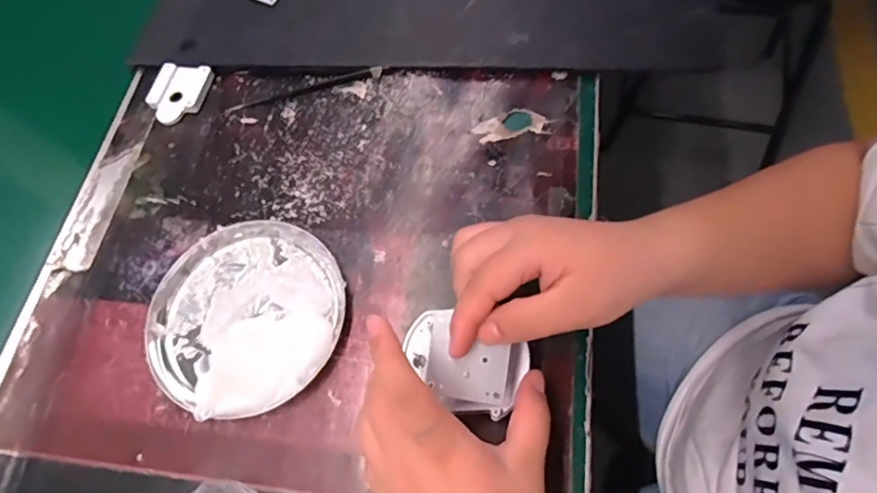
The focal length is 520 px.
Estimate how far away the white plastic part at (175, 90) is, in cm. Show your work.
Edge pixels: (199, 66), (168, 125)
Physical size ≈ 5.5 cm
Apparent size = sqrt((199 - 168)^2 + (125 - 66)^2) = 67 px
Distance from the camera = focal length * physical size / apparent size = 520 * 5.5 / 67 = 42.7 cm
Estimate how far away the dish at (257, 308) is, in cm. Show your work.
Edge pixels: (245, 221), (245, 418)
Physical size ≈ 12.8 cm
Apparent size = 418 - 221 = 197 px
Distance from the camera = focal length * physical size / apparent size = 520 * 12.8 / 197 = 33.8 cm
